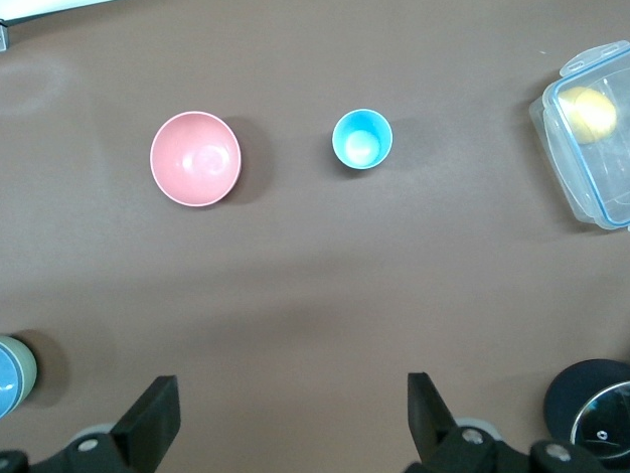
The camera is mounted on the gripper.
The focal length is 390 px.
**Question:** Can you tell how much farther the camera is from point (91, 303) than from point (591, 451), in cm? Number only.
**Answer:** 14.1

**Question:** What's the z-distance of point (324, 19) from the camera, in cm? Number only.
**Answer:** 56.8

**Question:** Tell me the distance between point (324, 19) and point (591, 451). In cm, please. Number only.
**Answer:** 70.5

